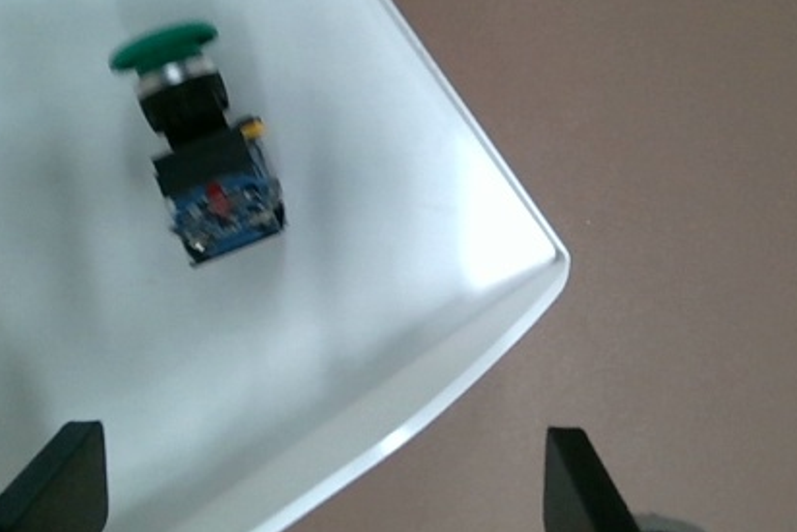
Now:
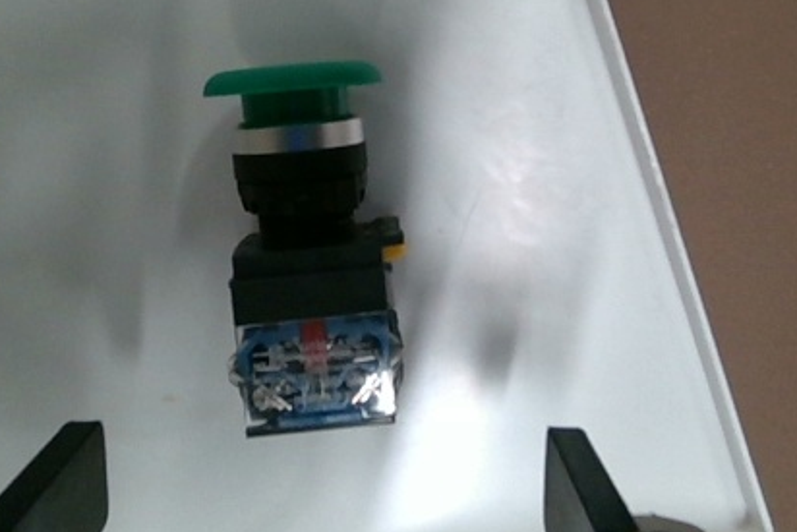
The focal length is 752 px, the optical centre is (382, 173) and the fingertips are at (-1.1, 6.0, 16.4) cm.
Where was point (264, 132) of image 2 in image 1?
[151, 79]
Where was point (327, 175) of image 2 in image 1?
[195, 92]
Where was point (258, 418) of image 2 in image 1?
[195, 254]
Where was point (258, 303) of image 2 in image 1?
[174, 181]
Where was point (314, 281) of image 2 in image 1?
[204, 158]
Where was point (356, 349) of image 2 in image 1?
[243, 192]
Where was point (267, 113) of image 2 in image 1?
[149, 66]
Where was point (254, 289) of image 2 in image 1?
[169, 174]
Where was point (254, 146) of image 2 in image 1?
[148, 90]
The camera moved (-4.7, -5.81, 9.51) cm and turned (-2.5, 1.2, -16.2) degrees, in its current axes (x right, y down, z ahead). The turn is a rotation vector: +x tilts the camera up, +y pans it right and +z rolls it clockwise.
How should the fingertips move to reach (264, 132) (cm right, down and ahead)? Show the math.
Same point in image 1: (151, 79)
Lens distortion: small
Corrected for the turn = (151, 79) rotated by (2.5, -1.2, 16.2) degrees = (173, -19)
Parallax in y = -19 − 132 = -151 px
Pixels from centre = -19 − 173 = -192 px
Depth = (focal length × move down − pixels from centre × move ahead) ÷ parallax = (752 × (-5.81) − (-192) × 9.51) ÷ (-151) = (-4369.12 − (-1825.92)) ÷ (-151) = -2543.2 ÷ (-151) = 16.8 cm
Right of the camera = (x − centre x) × depth ÷ focal length = (264 − 382) × 16.8 ÷ 752 = -2.6 cm
Down from the camera = (y − centre y) × depth ÷ focal length = (132 − 173) × 16.8 ÷ 752 = -0.9 cm
From the fingertips = (right, down, depth) − fingertips = (-2.6, -0.9, 16.8) − (-1.1, 6.0, 16.4) = (-1.5, -6.9, 0.4) cm
Would the fingertips close on that exact spot? no
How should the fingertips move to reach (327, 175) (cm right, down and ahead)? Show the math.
Same point in image 1: (195, 92)
Lens distortion: small
Corrected for the turn = (195, 92) rotated by (2.5, -1.2, 16.2) degrees = (212, 7)
Parallax in y = 7 − 175 = -168 px
Pixels from centre = 7 − 173 = -166 px
Depth = (focal length × move down − pixels from centre × move ahead) ÷ parallax = (752 × (-5.81) − (-166) × 9.51) ÷ (-168) = (-4369.12 − (-1578.66)) ÷ (-168) = -2790.46 ÷ (-168) = 16.6 cm
Right of the camera = (x − centre x) × depth ÷ focal length = (327 − 382) × 16.6 ÷ 752 = -1.2 cm
Down from the camera = (y − centre y) × depth ÷ focal length = (175 − 173) × 16.6 ÷ 752 = 0.0 cm
From the fingertips = (right, down, depth) − fingertips = (-1.2, 0.0, 16.6) − (-1.1, 6.0, 16.4) = (-0.1, -6.0, 0.2) cm
Would the fingertips close on that exact spot? no
